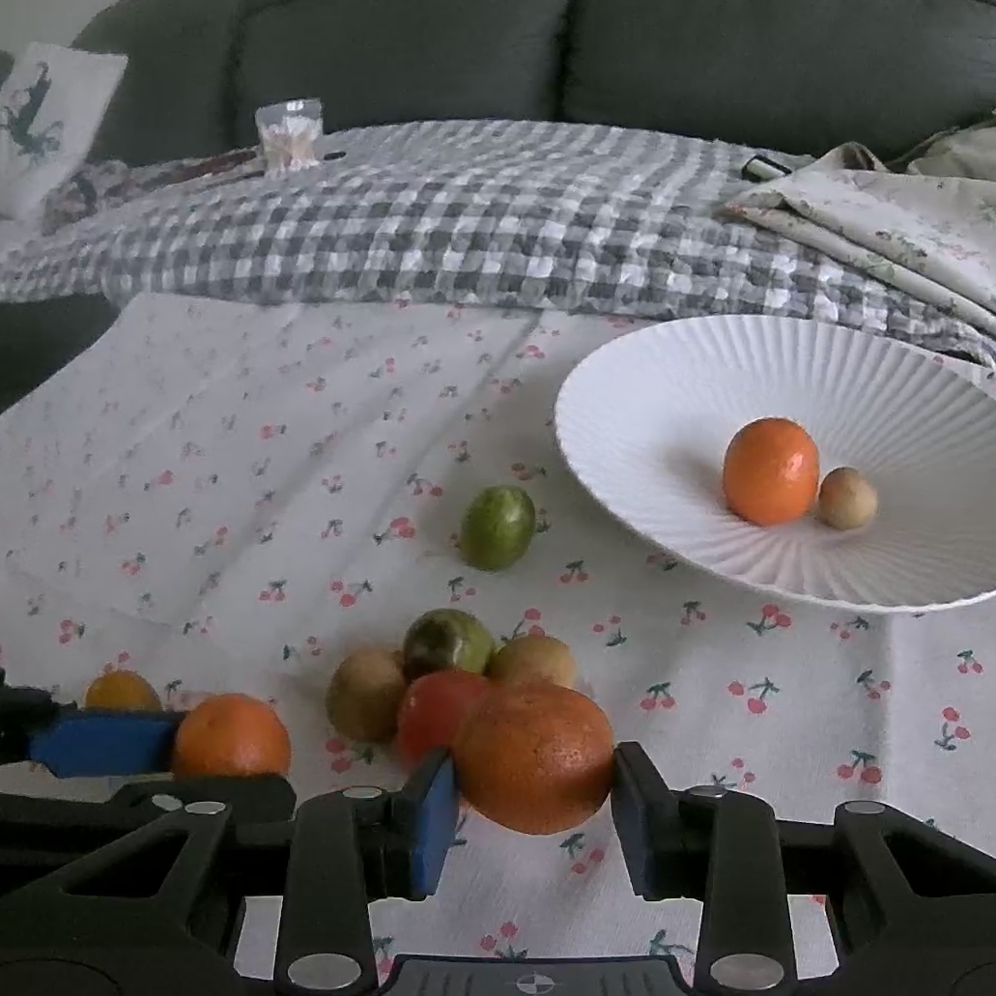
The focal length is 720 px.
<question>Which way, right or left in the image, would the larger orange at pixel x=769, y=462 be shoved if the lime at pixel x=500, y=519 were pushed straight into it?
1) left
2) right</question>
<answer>2</answer>
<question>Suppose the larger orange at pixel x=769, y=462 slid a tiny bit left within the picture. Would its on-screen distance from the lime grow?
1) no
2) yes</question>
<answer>1</answer>
